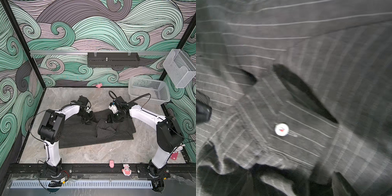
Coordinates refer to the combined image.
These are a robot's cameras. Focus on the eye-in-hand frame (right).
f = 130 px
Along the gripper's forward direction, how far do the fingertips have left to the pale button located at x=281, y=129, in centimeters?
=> About 4.6 cm.
